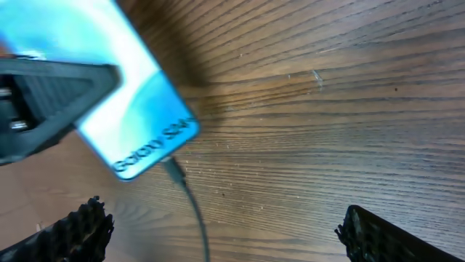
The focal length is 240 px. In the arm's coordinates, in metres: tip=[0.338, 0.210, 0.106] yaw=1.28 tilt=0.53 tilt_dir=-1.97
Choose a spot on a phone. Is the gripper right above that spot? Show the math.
Phone: at (141, 123)
Spot straight below the gripper: (304, 129)
Offset right in the picture ≈ -0.102 m
Offset up in the picture ≈ 0.007 m
Picture right, in the arm's axes = (cos(yaw), sin(yaw)) = (cos(1.28), sin(1.28)) = (0.287, 0.958)
Picture up, in the arm's axes = (-sin(yaw), cos(yaw)) = (-0.958, 0.287)
Move = offset right × picture right + offset up × picture up = -0.102 × (0.287, 0.958) + 0.007 × (-0.958, 0.287) = (-0.036, -0.096) m
Goal = tip + move = (0.338, 0.210) + (-0.036, -0.096) = (0.302, 0.114) m
Length of the move = √((-0.036)² + (-0.096)²) = 0.103 m
Lined up (within 0.02 m)? 0.103 ≥ 0.02, so no
